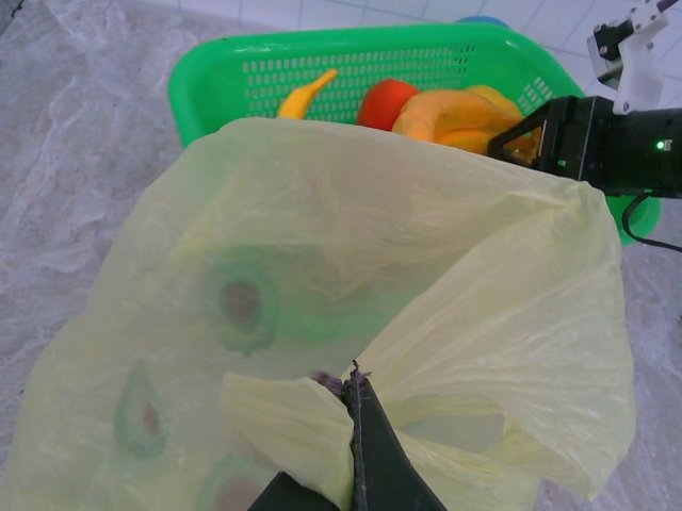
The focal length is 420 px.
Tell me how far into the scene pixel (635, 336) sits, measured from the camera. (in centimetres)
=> 39.8
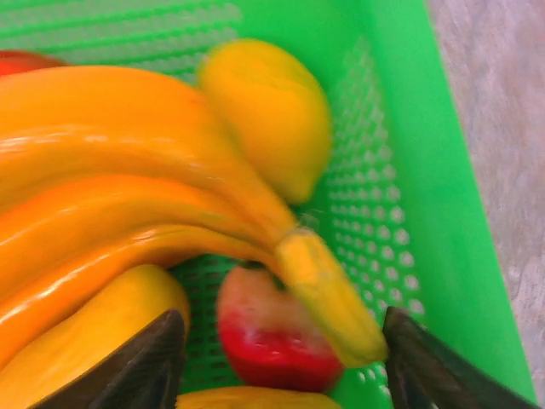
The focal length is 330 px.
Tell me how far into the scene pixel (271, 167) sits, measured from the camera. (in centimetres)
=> 13.6
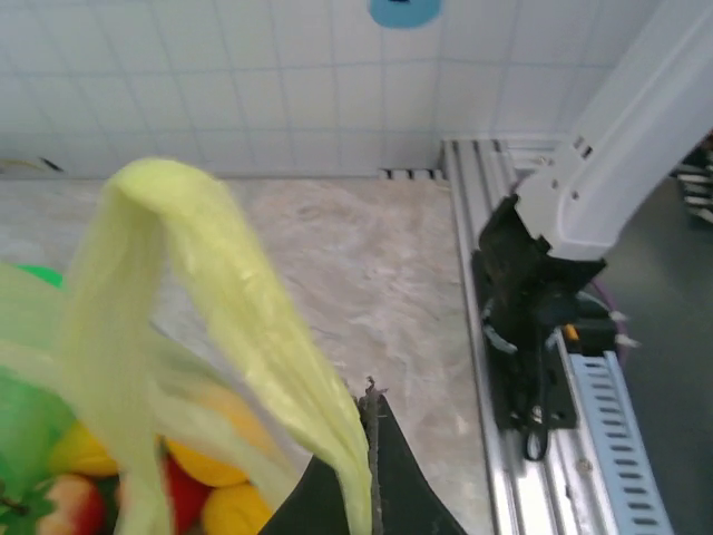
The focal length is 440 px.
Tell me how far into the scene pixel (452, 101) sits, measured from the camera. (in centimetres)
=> 58.7
